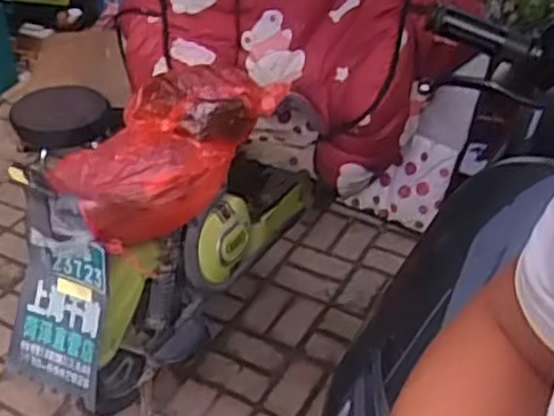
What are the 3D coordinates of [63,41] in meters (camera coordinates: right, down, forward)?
(-0.781, -0.608, 2.714)

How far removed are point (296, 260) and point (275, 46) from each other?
0.626 meters

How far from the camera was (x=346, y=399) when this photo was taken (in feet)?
3.317

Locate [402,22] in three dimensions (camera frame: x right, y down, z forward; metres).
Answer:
(0.281, -0.416, 1.694)

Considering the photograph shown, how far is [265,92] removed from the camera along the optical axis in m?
1.505

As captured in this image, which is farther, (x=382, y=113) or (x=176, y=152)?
(x=382, y=113)

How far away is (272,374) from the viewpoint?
1.794 m

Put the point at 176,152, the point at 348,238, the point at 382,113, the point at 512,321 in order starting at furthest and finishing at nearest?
the point at 348,238
the point at 382,113
the point at 176,152
the point at 512,321

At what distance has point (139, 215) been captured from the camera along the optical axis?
52.25 inches

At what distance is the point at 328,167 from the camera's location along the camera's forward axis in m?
1.871

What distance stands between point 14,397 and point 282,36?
3.419 feet

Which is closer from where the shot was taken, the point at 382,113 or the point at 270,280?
the point at 382,113

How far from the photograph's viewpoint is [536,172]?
0.986 m

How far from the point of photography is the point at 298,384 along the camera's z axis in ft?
5.770

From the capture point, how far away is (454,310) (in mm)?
1015

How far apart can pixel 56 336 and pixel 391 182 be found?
37.05 inches

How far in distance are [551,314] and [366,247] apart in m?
1.785

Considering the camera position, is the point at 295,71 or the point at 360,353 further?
the point at 295,71

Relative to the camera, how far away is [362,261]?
2.114 meters

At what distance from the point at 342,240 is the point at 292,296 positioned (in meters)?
0.302

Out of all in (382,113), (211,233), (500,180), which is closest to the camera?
(500,180)

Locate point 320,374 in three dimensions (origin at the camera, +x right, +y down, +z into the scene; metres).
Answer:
(0.103, 0.395, 1.788)

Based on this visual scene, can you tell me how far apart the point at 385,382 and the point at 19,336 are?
0.770 meters
